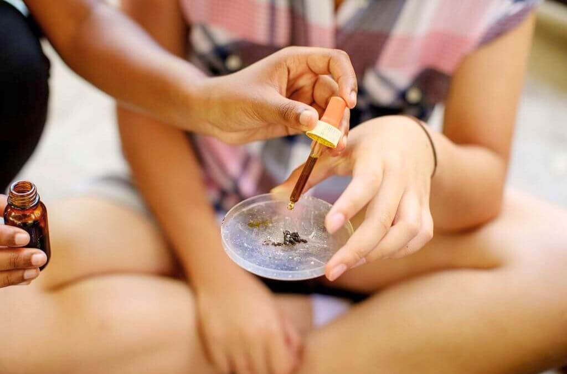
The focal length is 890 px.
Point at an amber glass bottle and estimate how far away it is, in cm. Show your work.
Pixel: (29, 216)
Edge pixels: (15, 182), (48, 262)
Span in pixels = √((48 - 15)² + (262 - 182)²) = 87 px
Physical span ≈ 5.8 cm
Distance from the camera = focal length · physical span / span in pixels = 890 · 5.8 / 87 = 59.3 cm
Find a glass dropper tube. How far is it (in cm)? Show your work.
Pixel: (305, 173)
Edge pixels: (289, 209), (320, 143)
Span in pixels = √((320 - 289)² + (209 - 143)²) = 73 px
Physical span ≈ 4.9 cm
Distance from the camera = focal length · physical span / span in pixels = 890 · 4.9 / 73 = 59.7 cm
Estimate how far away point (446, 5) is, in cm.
72.6
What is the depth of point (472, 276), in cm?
72.6
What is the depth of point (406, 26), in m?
0.737
